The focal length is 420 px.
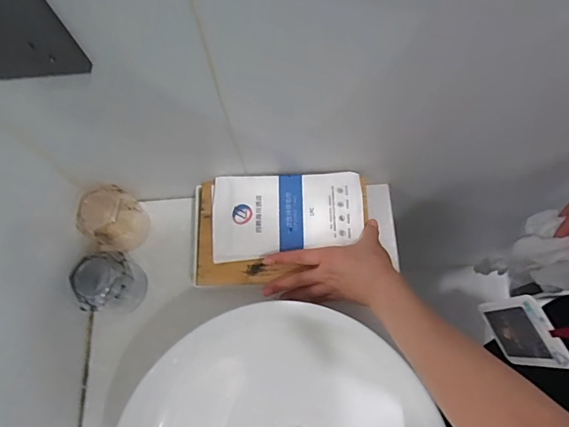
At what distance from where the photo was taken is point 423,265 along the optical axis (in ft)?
4.052

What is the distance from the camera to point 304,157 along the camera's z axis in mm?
547

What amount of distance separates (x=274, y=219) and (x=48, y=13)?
1.124ft

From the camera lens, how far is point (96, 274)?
21.29 inches

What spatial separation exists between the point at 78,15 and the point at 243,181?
1.003ft

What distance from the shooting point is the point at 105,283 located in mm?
546

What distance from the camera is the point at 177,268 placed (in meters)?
0.623

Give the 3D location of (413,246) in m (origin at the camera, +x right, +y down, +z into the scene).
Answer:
(0.368, 0.096, 1.212)

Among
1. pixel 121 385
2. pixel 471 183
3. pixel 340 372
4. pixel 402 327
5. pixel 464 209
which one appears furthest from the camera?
pixel 464 209

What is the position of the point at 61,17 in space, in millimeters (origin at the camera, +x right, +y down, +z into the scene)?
(-167, -147, 318)

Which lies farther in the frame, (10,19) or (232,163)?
(232,163)

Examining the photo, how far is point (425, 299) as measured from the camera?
4.166 ft

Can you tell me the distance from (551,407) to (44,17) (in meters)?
0.473

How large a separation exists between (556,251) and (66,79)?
629 mm

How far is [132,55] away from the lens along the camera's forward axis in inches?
14.33

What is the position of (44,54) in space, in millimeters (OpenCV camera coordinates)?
(-194, -129, 342)

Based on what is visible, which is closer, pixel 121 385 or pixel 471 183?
pixel 121 385

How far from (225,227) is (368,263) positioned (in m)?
0.201

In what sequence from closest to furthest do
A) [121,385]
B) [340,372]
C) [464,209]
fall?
[340,372]
[121,385]
[464,209]

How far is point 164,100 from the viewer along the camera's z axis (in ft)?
1.392

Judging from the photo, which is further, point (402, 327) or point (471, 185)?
point (471, 185)

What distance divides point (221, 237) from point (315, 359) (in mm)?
199

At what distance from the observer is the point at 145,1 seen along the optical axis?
314 mm
